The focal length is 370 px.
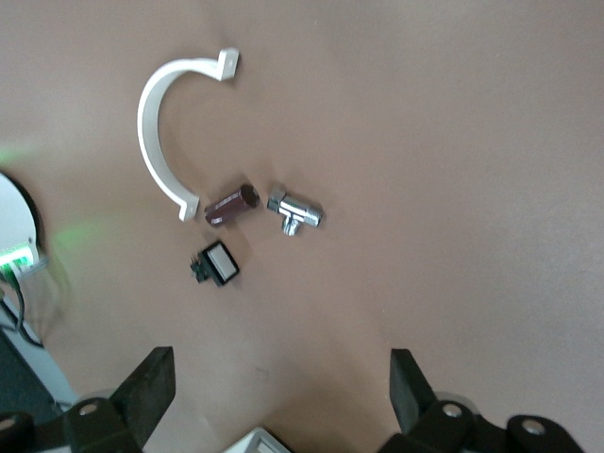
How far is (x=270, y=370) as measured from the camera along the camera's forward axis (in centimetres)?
51.6

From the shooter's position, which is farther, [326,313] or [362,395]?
[362,395]

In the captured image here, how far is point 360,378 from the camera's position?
0.46 meters

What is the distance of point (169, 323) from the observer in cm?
55.9

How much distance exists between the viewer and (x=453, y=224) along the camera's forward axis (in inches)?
13.67

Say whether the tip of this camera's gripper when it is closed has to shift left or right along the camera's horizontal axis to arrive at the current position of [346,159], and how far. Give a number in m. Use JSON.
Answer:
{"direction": "right", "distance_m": 0.052}

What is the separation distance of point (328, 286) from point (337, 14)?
276 mm

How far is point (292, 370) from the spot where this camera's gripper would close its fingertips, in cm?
36.0

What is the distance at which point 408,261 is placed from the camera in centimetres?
37.8

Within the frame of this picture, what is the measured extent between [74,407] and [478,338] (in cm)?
37.7

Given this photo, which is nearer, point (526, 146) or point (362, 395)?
point (526, 146)

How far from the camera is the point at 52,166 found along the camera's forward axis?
52.2 centimetres

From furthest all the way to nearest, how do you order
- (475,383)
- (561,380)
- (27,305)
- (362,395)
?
(27,305) > (362,395) > (475,383) > (561,380)

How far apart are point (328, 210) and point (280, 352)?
0.729ft

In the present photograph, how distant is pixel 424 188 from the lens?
34.5 cm

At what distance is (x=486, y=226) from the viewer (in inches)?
13.26

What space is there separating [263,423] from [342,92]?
0.50 m

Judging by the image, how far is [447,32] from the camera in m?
0.29

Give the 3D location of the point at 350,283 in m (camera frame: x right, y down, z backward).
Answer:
(0.051, 0.060, -0.414)

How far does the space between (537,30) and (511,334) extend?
0.901 feet

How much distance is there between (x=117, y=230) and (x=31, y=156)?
17.0 cm

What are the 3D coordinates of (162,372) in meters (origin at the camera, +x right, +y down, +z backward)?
(-0.054, 0.054, -0.138)

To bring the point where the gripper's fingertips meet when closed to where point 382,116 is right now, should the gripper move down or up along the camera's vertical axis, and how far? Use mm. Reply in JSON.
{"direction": "up", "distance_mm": 166}

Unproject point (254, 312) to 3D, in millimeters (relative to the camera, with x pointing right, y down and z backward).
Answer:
(-67, 109, -486)

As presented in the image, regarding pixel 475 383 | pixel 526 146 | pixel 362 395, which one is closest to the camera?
pixel 526 146

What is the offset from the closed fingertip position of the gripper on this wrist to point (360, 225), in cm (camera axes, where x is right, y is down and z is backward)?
(6.9, -6.8, -21.8)
